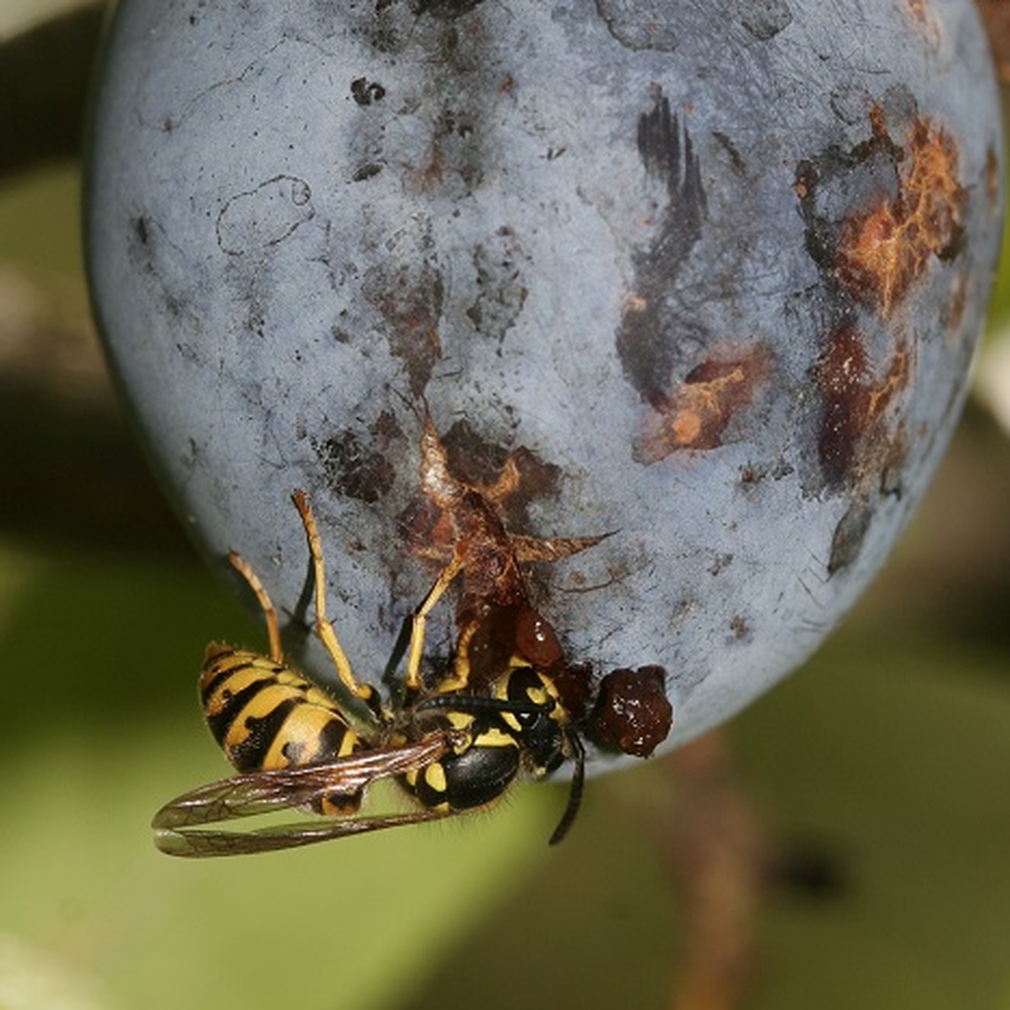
Depth of the wasp at pixel column 360, row 747 from the viewer? Use cm. Round it.

11

Depth of the blue plum at pixel column 554, row 184 from the viewer? Use cm. Round it.

9

Depth of point column 825, row 91 from the viewer? Use cm. Round it.

10

Depth of point column 370, row 76 from the viewer? Use cm. Round it.

9

Depth of point column 76, row 48 from the viewer? Use cm. Round it.

11

